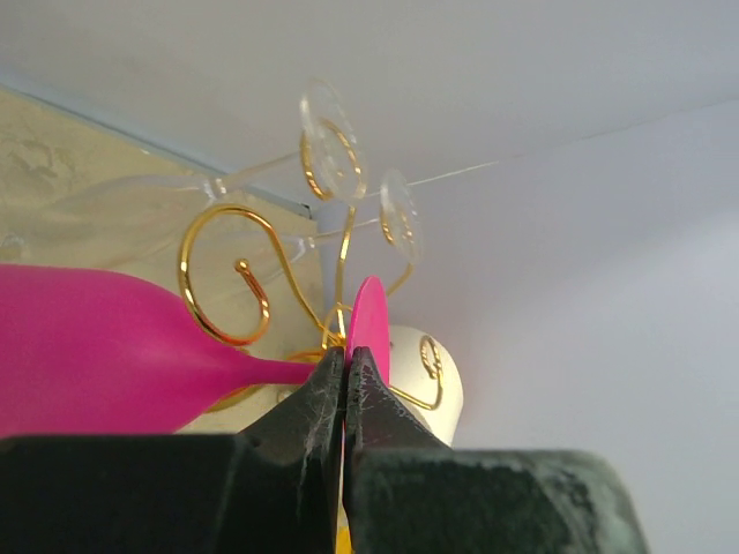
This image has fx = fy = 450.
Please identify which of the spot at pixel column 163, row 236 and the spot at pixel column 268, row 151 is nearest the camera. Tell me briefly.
The spot at pixel column 163, row 236 is closer to the camera.
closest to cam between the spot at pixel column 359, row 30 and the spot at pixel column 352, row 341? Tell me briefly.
The spot at pixel column 352, row 341 is closer to the camera.
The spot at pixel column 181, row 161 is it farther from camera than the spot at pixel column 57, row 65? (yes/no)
Yes
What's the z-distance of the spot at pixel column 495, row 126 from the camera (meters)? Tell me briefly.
That's 0.674 m.
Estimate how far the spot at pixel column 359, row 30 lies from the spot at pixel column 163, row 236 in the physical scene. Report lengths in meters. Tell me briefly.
Estimated: 0.332 m.
